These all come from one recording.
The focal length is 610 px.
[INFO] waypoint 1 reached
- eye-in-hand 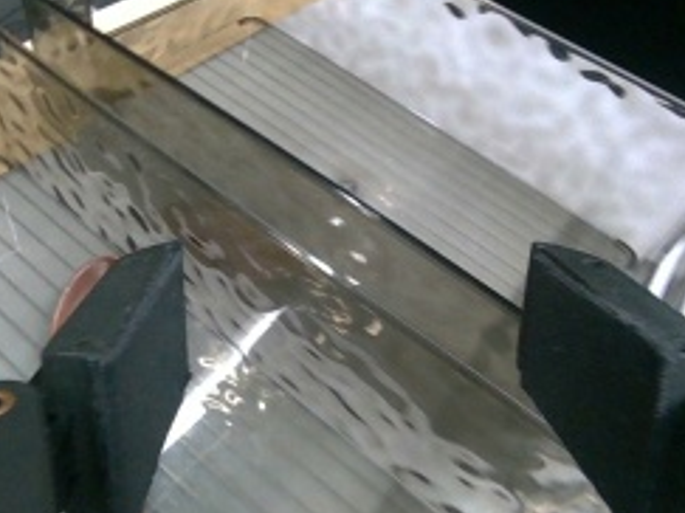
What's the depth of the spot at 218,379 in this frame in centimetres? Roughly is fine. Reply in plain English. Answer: Roughly 22 centimetres from the viewpoint.
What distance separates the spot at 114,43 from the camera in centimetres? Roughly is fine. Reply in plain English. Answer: About 21 centimetres from the camera.
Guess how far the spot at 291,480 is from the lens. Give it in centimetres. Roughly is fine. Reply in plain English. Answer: Maybe 20 centimetres.
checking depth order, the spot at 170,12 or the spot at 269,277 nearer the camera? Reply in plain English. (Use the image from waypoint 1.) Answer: Should be the spot at 269,277.
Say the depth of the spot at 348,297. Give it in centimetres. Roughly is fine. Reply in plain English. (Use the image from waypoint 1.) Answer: Maybe 17 centimetres.
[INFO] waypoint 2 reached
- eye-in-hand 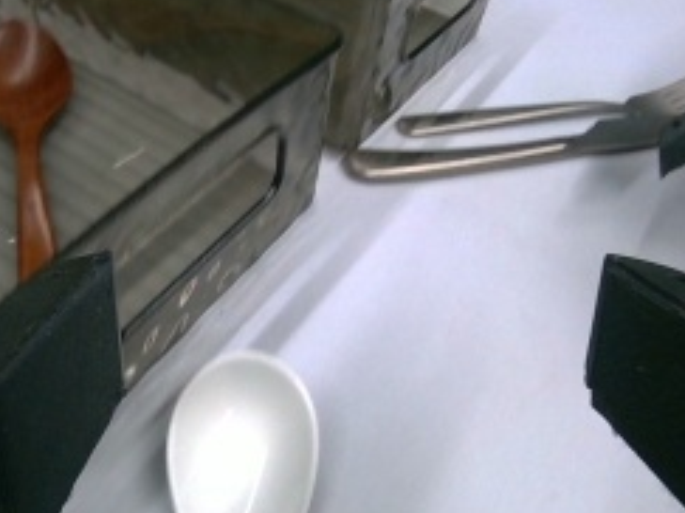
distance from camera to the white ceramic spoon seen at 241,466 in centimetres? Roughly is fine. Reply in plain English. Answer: The depth is 17 centimetres.
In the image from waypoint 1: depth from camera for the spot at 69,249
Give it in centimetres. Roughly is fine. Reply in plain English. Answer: 24 centimetres or so.
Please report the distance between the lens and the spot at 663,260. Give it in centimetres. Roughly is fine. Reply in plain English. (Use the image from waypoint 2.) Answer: Looks like 27 centimetres.
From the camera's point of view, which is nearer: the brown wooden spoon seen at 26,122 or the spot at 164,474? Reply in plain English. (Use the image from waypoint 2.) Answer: The closer one is the spot at 164,474.
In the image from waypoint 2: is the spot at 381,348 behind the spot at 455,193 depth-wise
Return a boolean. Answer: false
